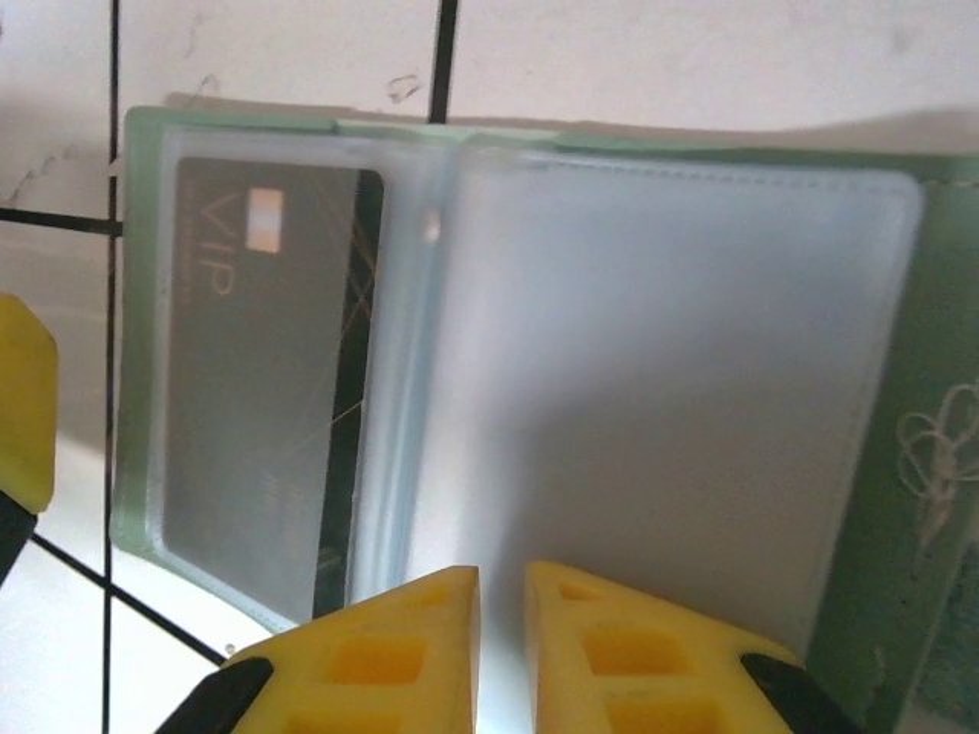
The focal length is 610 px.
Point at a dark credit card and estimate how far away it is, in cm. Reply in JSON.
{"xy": [273, 237], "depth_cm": 12.2}
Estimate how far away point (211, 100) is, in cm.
13.0
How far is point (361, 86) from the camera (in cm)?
10.9
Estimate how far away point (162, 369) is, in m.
0.147
